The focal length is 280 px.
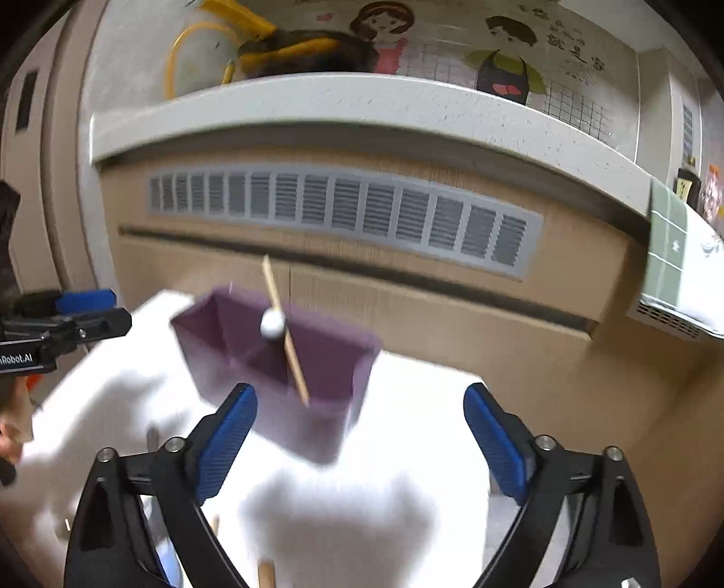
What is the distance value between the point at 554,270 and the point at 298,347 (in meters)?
0.303

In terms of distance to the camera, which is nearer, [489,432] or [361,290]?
[489,432]

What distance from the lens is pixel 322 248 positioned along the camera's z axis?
33.3cm

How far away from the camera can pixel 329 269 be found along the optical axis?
358mm

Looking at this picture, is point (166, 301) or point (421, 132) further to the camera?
point (166, 301)

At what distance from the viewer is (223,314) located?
0.279 meters

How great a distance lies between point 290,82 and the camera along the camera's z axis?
8.48 inches

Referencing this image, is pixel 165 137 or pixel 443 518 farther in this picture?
pixel 165 137

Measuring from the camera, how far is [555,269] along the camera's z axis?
0.887 ft

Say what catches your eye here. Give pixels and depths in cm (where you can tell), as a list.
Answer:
- yellow-handled pan (294,54)
- green checked towel (674,253)
- chopstick (288,340): 24.6 cm

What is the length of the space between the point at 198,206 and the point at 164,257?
0.150 m

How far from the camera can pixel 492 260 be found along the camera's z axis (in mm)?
289

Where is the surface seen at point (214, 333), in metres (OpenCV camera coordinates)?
(-0.163, 0.030, 0.281)

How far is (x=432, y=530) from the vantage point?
0.180 metres

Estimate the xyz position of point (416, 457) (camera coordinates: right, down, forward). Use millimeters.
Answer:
(56, 153, 249)

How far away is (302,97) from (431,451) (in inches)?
15.43

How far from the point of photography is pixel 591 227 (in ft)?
0.763
